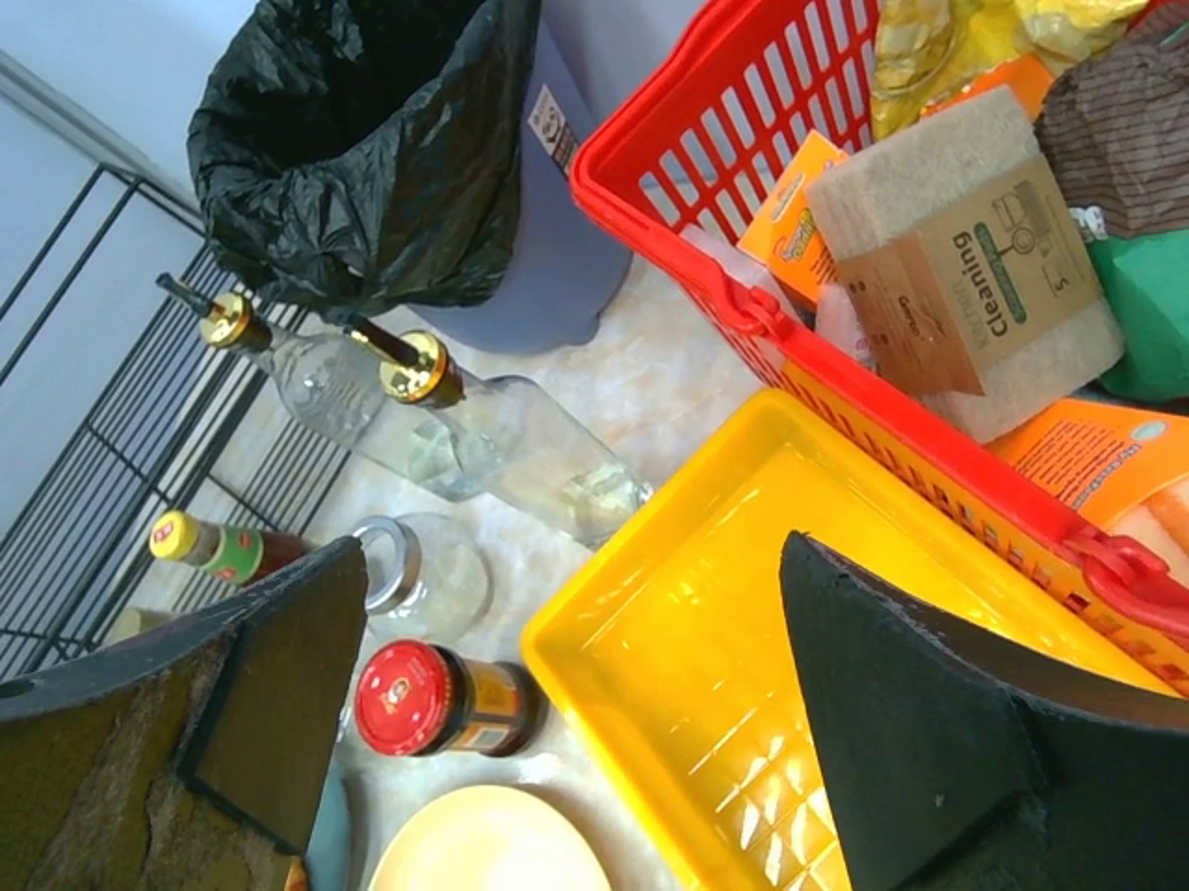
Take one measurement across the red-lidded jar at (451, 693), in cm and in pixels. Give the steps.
True span ≈ 5.7 cm
Edge pixels: (450, 750), (452, 651)
Apparent span = √((452 − 450)² + (750 − 651)²) = 99 px
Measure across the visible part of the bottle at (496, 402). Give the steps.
True span ≈ 5.3 cm
Edge pixels: (455, 448), (520, 377)
Apparent span = √((520 − 455)² + (448 − 377)²) = 96 px
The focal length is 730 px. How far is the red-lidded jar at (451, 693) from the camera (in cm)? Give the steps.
Depth = focal length × true span ÷ apparent span = 730 × 5.7 ÷ 99 = 42.0 cm
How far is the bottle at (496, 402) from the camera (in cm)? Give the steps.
Depth = focal length × true span ÷ apparent span = 730 × 5.3 ÷ 96 = 40.3 cm
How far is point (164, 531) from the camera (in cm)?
48.5
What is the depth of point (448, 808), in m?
0.507
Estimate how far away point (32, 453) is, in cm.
77.4
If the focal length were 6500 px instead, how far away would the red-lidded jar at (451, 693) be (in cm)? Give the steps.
Depth = focal length × true span ÷ apparent span = 6500 × 5.7 ÷ 99 = 374.2 cm
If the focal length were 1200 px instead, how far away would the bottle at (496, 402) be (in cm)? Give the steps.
Depth = focal length × true span ÷ apparent span = 1200 × 5.3 ÷ 96 = 66.2 cm
